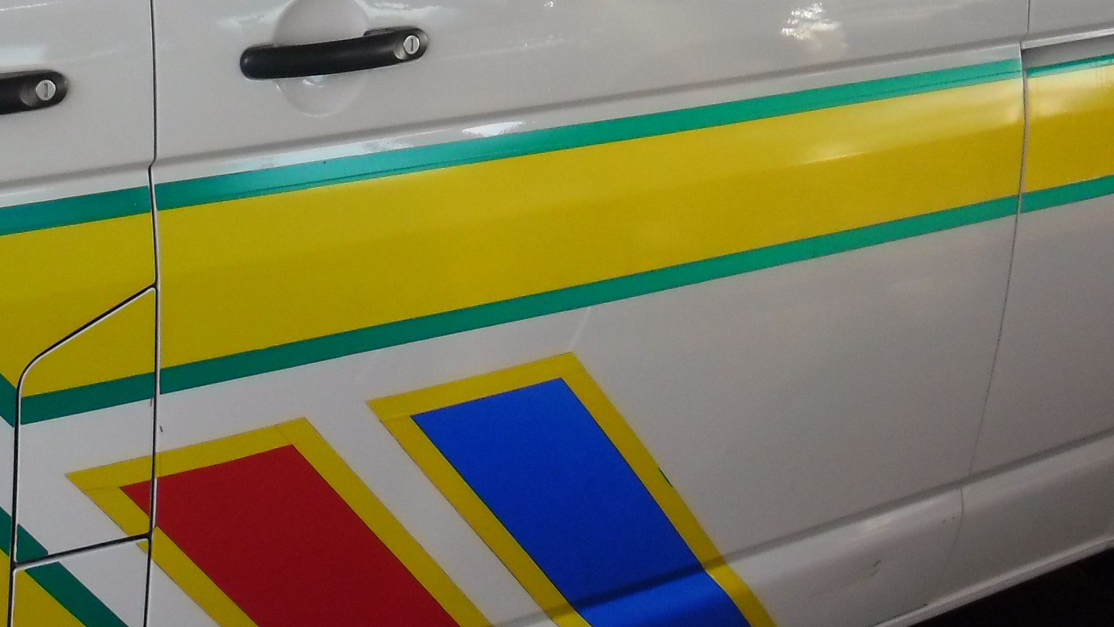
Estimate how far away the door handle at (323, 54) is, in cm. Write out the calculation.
Opposite edges: (239, 67), (428, 42)
Physical size ≈ 18.2 cm
Apparent size = √((428 - 239)² + (67 - 42)²) = 191 px
Focal length ≈ 2120 px
Depth = focal length × physical size / apparent size = 2120 × 18.2 / 191 = 202.0 cm
